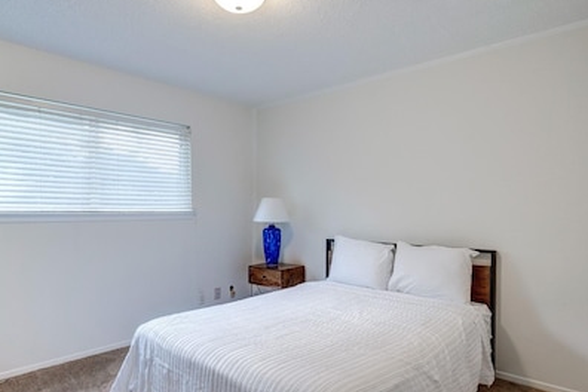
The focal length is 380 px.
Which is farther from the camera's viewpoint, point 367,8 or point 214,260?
point 214,260

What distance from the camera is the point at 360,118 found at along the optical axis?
370 cm

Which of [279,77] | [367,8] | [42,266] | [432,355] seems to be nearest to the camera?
[432,355]

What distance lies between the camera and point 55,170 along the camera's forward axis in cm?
309

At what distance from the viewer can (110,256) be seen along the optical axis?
335 centimetres

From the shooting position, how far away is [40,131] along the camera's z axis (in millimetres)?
3012

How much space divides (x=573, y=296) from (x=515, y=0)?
1908 millimetres

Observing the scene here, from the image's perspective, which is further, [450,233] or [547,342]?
[450,233]

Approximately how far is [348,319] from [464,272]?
100cm

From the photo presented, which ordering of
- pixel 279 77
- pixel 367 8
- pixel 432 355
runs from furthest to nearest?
pixel 279 77, pixel 367 8, pixel 432 355

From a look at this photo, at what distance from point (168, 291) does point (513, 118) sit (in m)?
3.36

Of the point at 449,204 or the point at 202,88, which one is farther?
the point at 202,88

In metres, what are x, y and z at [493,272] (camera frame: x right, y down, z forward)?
(1.46, 0.57, 2.82)

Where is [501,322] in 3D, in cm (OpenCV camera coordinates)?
(152, 94, 280)

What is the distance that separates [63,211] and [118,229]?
48cm

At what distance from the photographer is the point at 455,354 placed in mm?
2085

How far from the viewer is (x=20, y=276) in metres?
2.83

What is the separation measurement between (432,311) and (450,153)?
1.31 m

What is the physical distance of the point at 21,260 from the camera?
2.84 metres

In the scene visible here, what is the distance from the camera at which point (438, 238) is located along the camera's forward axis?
3150 millimetres

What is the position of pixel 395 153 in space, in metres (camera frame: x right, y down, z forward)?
(0.90, -0.37, 3.44)

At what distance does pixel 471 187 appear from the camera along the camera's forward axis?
3004mm

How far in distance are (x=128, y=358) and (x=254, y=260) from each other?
2.54 meters
